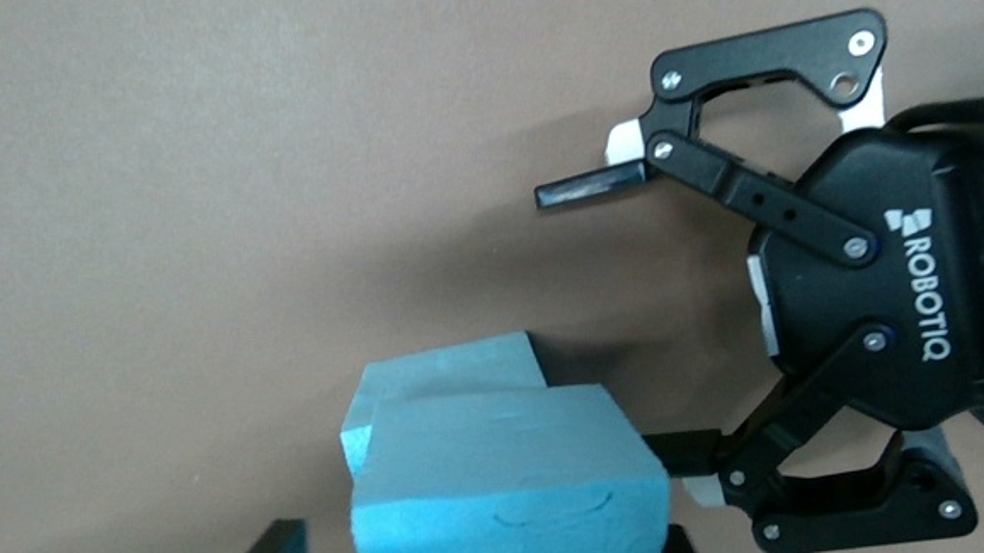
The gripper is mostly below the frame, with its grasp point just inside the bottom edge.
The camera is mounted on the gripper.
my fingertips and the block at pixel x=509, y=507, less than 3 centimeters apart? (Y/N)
N
